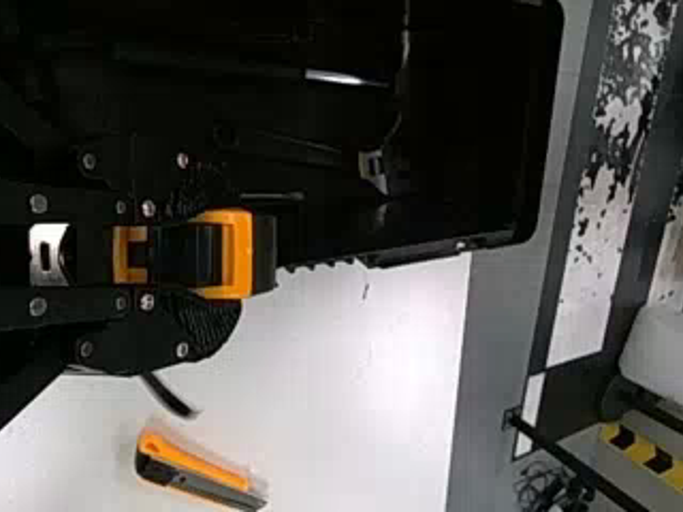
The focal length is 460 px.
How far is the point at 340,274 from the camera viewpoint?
1.506 ft

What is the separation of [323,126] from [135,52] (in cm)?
14.8

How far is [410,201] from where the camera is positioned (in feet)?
1.445

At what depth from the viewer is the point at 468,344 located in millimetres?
1680

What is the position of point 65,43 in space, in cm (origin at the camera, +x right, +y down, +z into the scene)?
(-17.4, -13.5, 30.7)

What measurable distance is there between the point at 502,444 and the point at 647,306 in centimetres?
105.7

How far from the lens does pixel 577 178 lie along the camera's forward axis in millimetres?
1707

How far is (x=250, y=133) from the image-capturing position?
369 millimetres

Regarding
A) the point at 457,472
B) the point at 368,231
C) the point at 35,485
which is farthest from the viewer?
the point at 457,472

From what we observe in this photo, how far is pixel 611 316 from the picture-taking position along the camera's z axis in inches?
82.57

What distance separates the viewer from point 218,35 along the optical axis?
1.125 feet

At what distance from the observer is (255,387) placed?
17.71 inches

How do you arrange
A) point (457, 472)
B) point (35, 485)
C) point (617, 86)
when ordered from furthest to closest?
point (457, 472)
point (617, 86)
point (35, 485)

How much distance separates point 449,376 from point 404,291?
5.79 inches

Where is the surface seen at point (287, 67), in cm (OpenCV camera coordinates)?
(-4.2, -15.0, 37.1)

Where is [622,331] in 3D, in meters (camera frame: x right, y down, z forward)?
(1.397, 0.380, 2.180)

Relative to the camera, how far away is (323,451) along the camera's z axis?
1.672 ft

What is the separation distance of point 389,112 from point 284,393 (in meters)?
0.290

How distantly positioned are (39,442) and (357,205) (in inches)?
12.31

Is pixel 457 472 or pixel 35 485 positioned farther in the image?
pixel 457 472

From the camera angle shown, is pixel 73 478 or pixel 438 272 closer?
pixel 73 478

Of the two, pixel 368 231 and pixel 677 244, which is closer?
pixel 368 231

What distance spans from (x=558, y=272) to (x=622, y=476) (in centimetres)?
131.9
